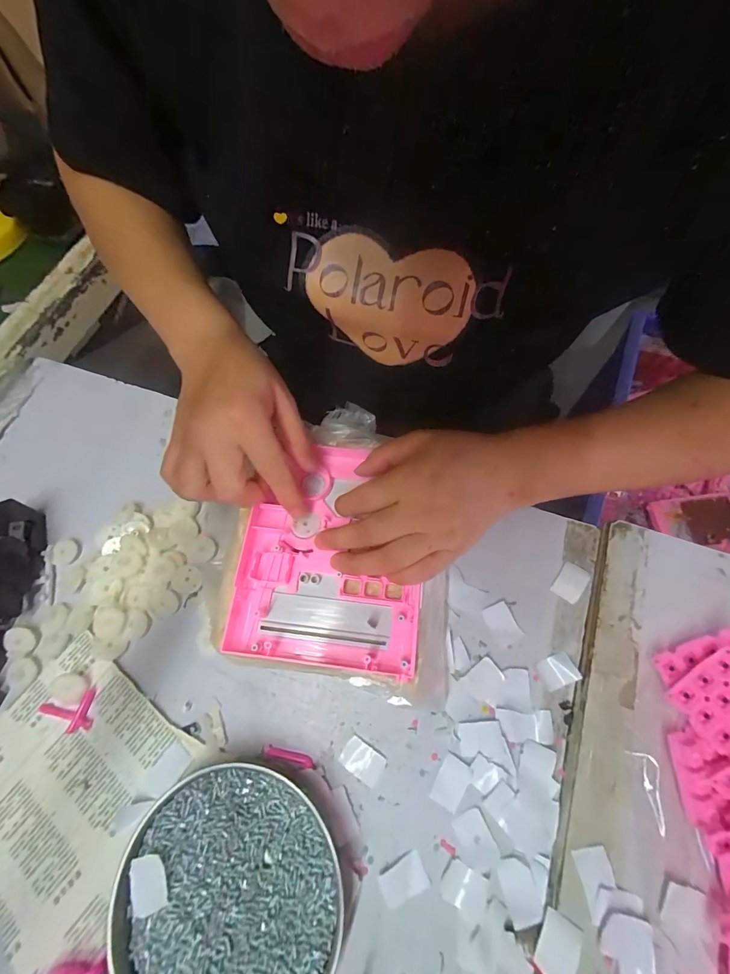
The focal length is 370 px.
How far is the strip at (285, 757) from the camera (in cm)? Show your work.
Edges: (262, 750), (315, 765)
Real span: about 3.9 cm
Span in the image = sqrt((315 - 262)^2 + (765 - 750)^2) = 55 px
Distance from the camera = focal length * real span / span in the image = 370 * 3.9 / 55 = 26.2 cm
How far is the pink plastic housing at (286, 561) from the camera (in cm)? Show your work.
Edges: (319, 444), (321, 668)
Real span: about 17.1 cm
Span in the image = sqrt((321 - 319)^2 + (668 - 444)^2) = 224 px
Distance from the camera = focal length * real span / span in the image = 370 * 17.1 / 224 = 28.2 cm
